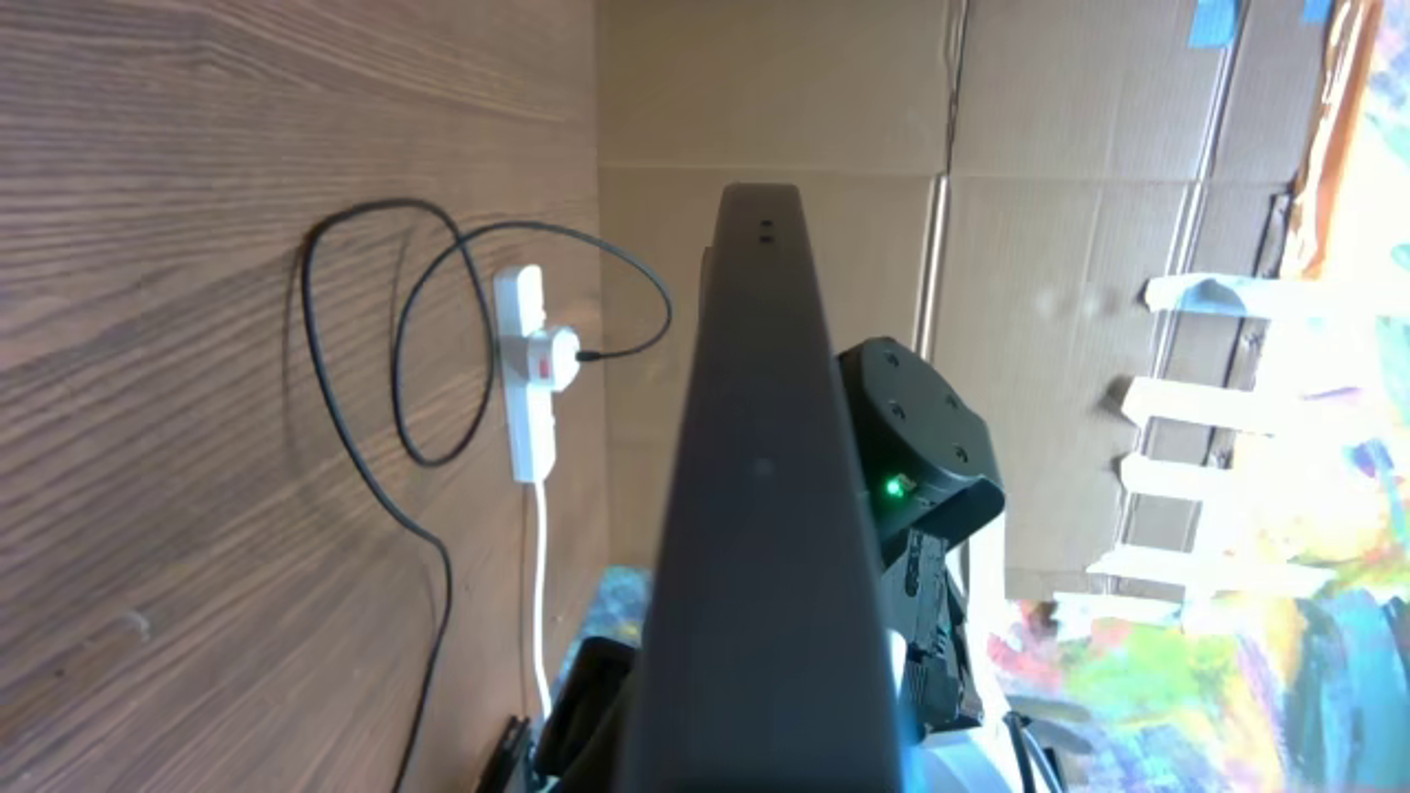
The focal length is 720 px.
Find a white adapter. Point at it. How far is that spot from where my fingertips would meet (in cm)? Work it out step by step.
Where the fingertips would meet: at (699, 651), depth ≈ 9.5 cm
White adapter: at (540, 364), depth ≈ 63.3 cm
Forward = object depth - fingertip depth = 63.3 - 9.5 = 53.8 cm
Right of the fingertips ≈ -14.6 cm
Down from the fingertips ≈ -6.3 cm
Total distance = sqrt(forward^2 + right^2 + down^2) = sqrt(53.8^2 + (-14.6)^2 + (-6.3)^2) = 56.1 cm
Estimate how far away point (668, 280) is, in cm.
96.8
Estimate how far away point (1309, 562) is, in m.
0.993
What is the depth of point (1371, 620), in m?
1.008
